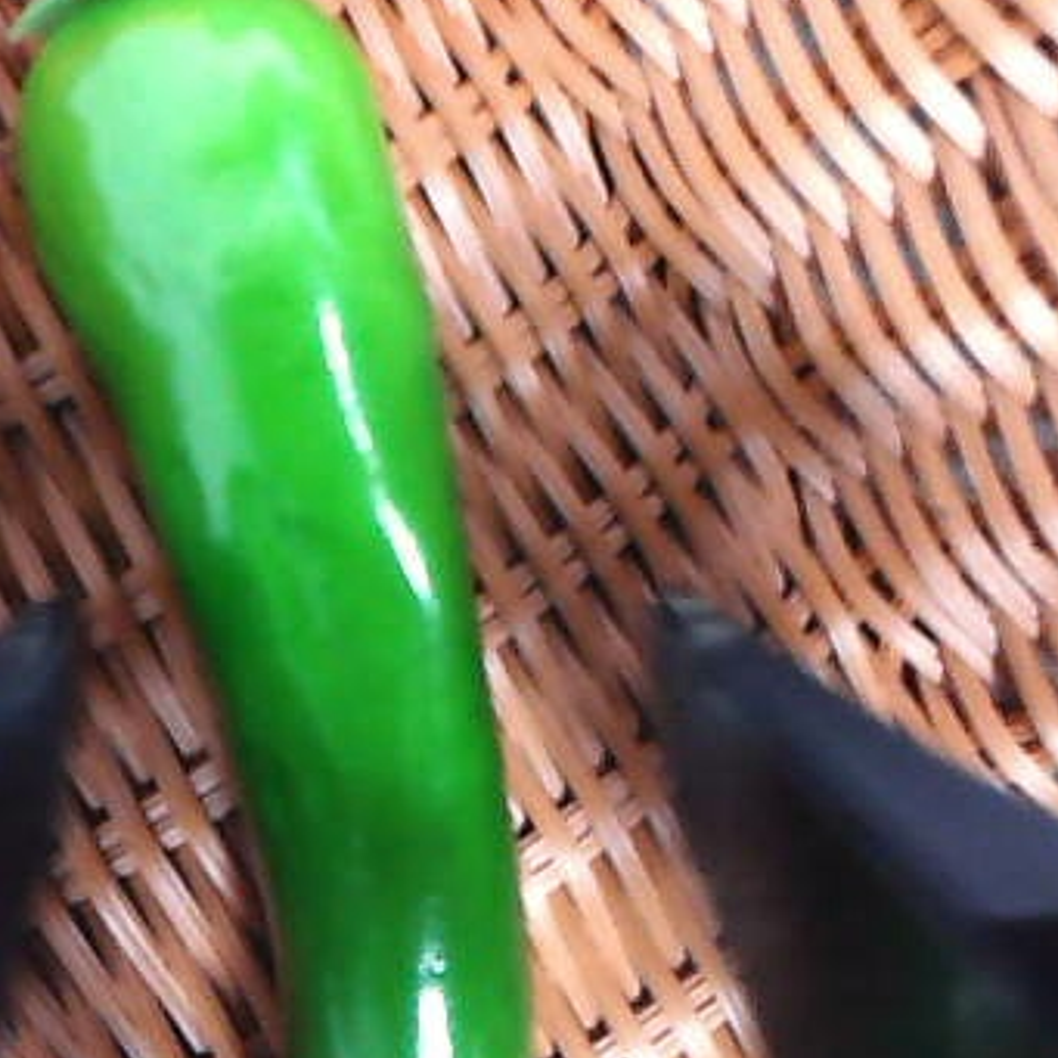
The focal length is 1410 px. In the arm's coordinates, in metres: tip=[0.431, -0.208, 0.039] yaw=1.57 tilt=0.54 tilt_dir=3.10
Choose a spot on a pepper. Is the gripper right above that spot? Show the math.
Pepper: pixel (231, 265)
Going straight down, the gripper lands at: (367, 637)
Offset right in the picture ≈ -0.012 m
Offset up in the picture ≈ 0.032 m
Picture right, in the arm's axes = (cos(yaw), sin(yaw)) = (cos(1.57), sin(1.57)) = (0.001, 1.000)
Picture up, in the arm's axes = (-sin(yaw), cos(yaw)) = (-1.000, 0.001)
Move = offset right · picture right + offset up · picture up = -0.012 · (0.001, 1.000) + 0.032 · (-1.000, 0.001) = (-0.032, -0.012) m
New position = tip + move = (0.431, -0.208) + (-0.032, -0.012) = (0.399, -0.220) m
Length of the move = √((-0.032)² + (-0.012)²) = 0.034 m
Lined up (within 0.02 m)? 0.034 ≥ 0.02, so no
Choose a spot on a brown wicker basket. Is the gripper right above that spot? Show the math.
Brown wicker basket: pixel (857, 72)
Going straight down, the gripper lands at: (367, 637)
Offset right in the picture ≈ 0.047 m
Offset up in the picture ≈ 0.052 m
Picture right, in the arm's axes = (cos(yaw), sin(yaw)) = (cos(1.57), sin(1.57)) = (0.001, 1.000)
Picture up, in the arm's axes = (-sin(yaw), cos(yaw)) = (-1.000, 0.001)
Move = offset right · picture right + offset up · picture up = 0.047 · (0.001, 1.000) + 0.052 · (-1.000, 0.001) = (-0.052, 0.047) m
New position = tip + move = (0.431, -0.208) + (-0.052, 0.047) = (0.379, -0.161) m
Length of the move = √((-0.052)² + 0.047²) = 0.070 m
Lined up (within 0.02 m)? 0.070 ≥ 0.02, so no
